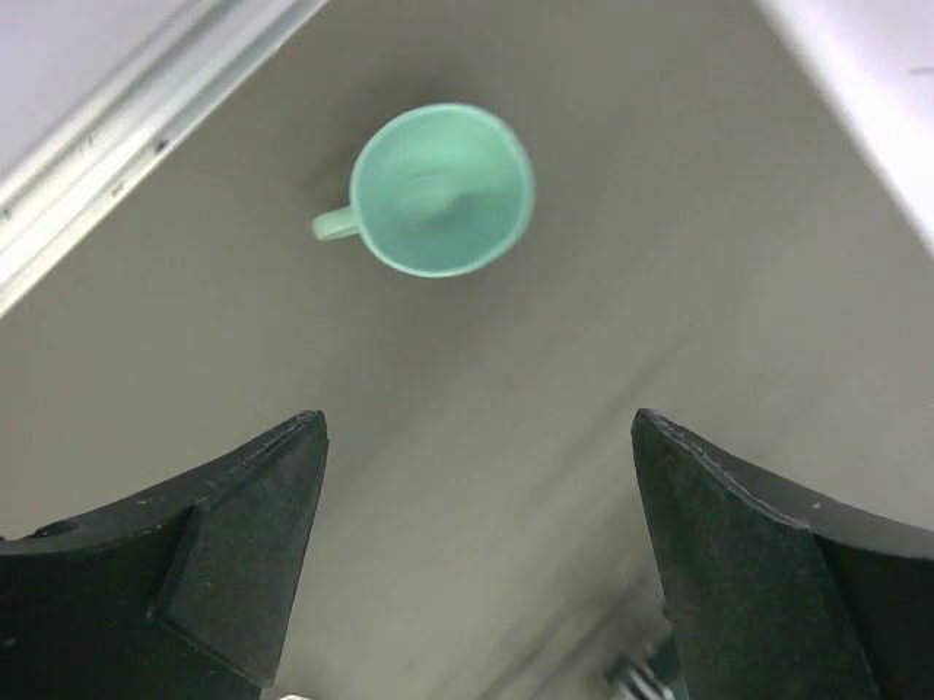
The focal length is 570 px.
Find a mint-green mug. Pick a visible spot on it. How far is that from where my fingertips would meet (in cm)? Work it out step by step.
Where the fingertips would meet: at (478, 424), depth ~ 14.9 cm
Mint-green mug: at (442, 181), depth ~ 34.2 cm
Ahead = object depth - fingertip depth = 34.2 - 14.9 = 19.3 cm
Right of the fingertips ~ -2.0 cm
Down from the fingertips ~ -12.1 cm
Straight-line distance = sqrt(ahead**2 + right**2 + down**2) = sqrt(19.3**2 + (-2.0)**2 + (-12.1)**2) = 22.9 cm
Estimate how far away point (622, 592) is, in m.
0.410
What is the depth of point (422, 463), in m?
0.366
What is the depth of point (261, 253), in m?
0.330
